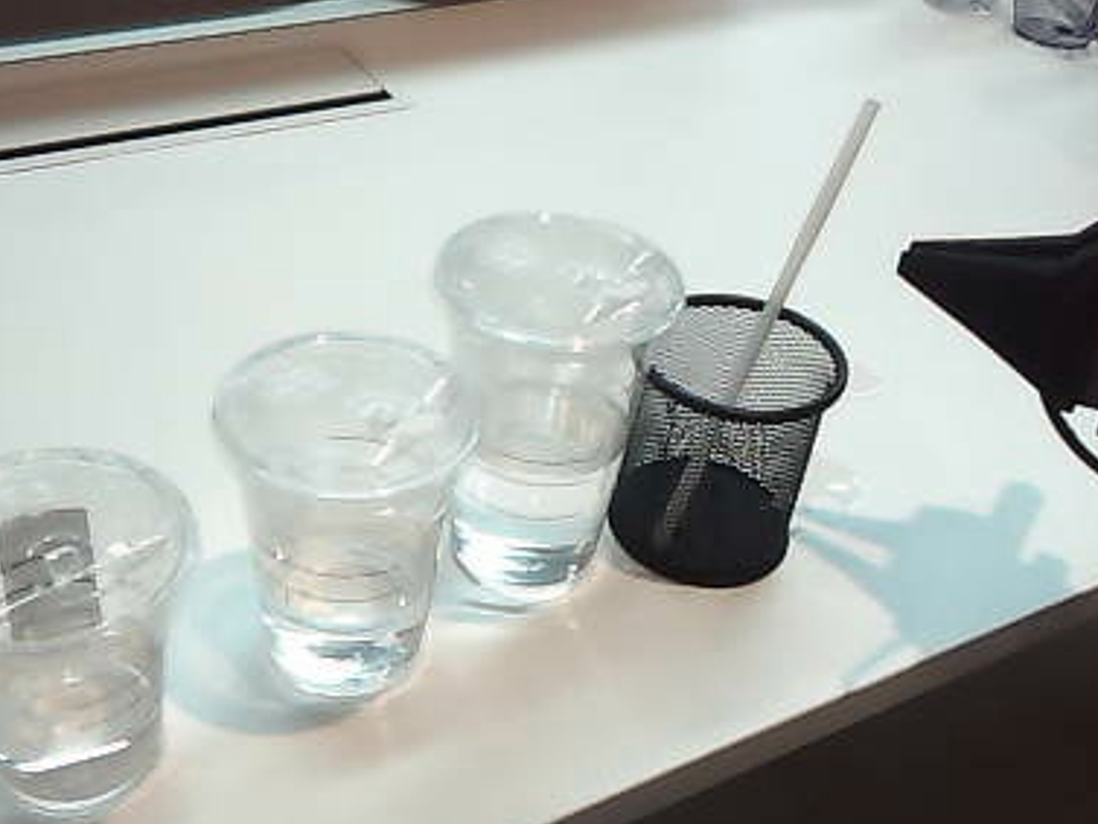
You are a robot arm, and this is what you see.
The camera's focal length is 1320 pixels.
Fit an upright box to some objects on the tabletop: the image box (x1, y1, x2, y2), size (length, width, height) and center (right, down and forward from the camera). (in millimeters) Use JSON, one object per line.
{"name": "clear plastic cup", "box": [213, 335, 478, 699], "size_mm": [88, 72, 126], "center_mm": [-79, 48, 500]}

